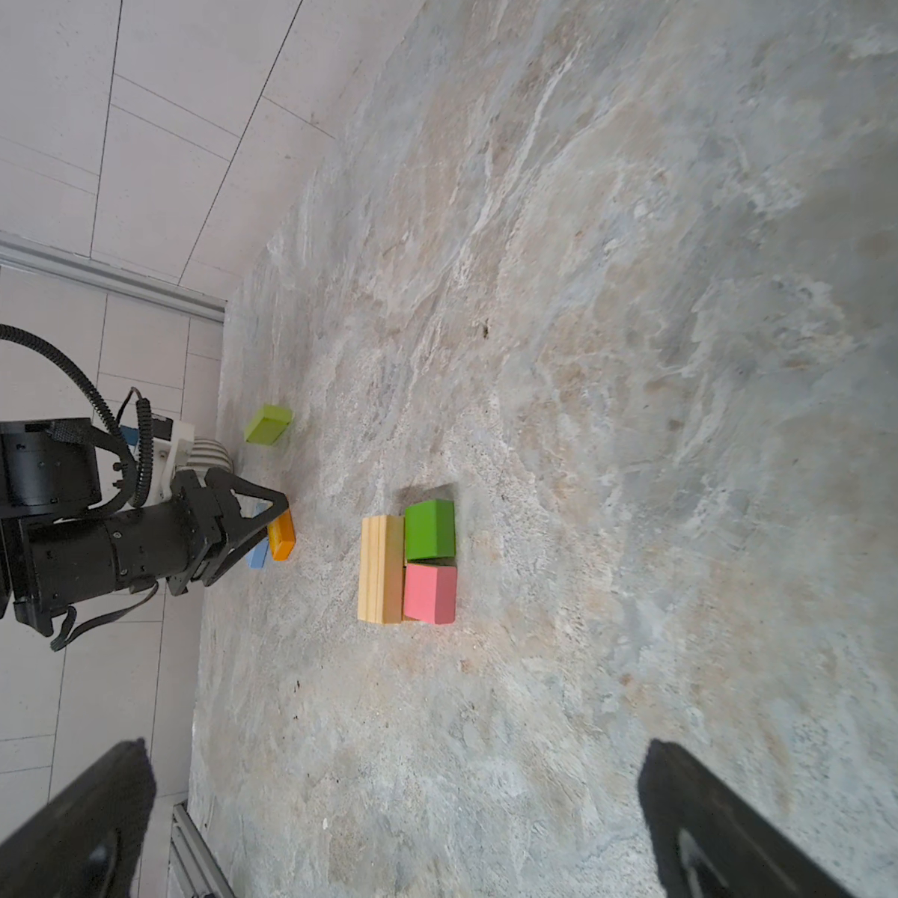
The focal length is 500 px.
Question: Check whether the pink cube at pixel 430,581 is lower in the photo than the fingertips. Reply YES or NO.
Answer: NO

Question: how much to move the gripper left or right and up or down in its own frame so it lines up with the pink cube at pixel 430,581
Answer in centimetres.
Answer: Right by 2.4 cm, down by 8.6 cm

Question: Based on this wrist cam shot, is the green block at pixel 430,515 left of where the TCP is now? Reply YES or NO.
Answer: NO

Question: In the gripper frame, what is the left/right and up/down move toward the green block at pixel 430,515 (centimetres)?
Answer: Right by 2.5 cm, down by 5.8 cm

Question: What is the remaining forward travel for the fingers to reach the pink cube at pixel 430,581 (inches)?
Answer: 6.6 in

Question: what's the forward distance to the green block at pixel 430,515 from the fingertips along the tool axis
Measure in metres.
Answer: 0.188 m

